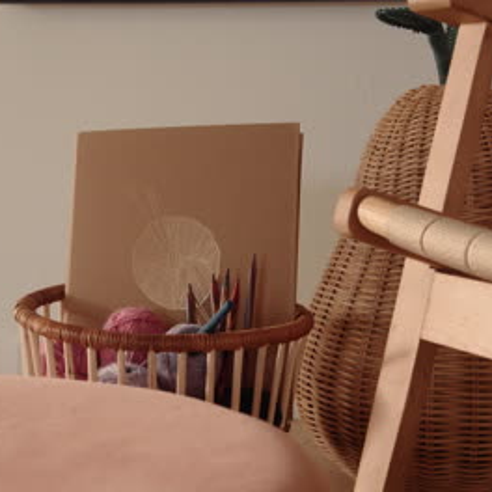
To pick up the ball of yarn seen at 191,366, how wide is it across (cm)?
I'd say 8.2 centimetres.
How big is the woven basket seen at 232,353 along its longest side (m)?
About 0.330 metres, I think.
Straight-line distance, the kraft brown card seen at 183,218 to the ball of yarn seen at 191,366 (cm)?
Around 23.3 centimetres, point to point.
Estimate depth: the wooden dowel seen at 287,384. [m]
Maybe 2.018 metres.
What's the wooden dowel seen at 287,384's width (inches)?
Probably around 0.4 inches.
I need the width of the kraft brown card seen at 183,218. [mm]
roughly 299 millimetres
